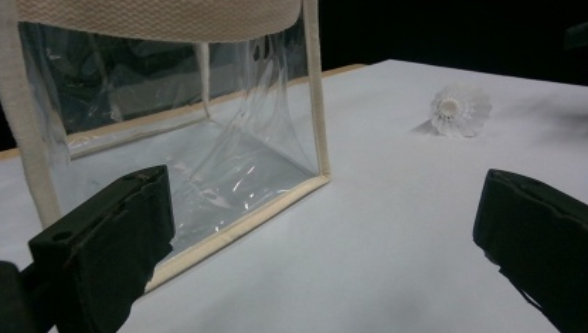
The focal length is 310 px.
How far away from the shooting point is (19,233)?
0.786ft

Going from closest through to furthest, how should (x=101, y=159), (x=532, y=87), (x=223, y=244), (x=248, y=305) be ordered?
1. (x=248, y=305)
2. (x=223, y=244)
3. (x=101, y=159)
4. (x=532, y=87)

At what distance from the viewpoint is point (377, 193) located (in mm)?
265

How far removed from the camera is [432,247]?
20.8 cm

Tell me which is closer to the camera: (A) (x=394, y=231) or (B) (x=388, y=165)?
(A) (x=394, y=231)

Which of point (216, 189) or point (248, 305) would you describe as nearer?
point (248, 305)

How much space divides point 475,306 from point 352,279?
0.068 metres

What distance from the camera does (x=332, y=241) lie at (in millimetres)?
216

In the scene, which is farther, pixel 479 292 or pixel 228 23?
pixel 479 292

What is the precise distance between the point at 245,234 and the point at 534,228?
18.2 centimetres

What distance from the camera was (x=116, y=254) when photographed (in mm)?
66

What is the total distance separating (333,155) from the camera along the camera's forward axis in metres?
0.328

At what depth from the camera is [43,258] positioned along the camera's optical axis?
5.5 centimetres

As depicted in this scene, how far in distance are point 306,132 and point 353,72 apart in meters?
0.311

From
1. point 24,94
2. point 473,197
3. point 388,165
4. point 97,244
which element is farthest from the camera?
point 388,165

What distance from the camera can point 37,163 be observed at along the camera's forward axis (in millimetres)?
127

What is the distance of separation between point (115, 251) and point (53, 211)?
8.2cm

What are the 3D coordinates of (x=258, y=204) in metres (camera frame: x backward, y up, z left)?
(-0.251, -0.031, 0.029)

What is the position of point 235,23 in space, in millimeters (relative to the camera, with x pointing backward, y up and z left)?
(-127, 59, 24)

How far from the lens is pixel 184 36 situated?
12.1cm

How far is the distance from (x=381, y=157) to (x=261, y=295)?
196 mm

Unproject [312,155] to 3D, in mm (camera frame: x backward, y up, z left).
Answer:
(-328, 12, -20)

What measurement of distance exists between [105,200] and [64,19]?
0.281 ft
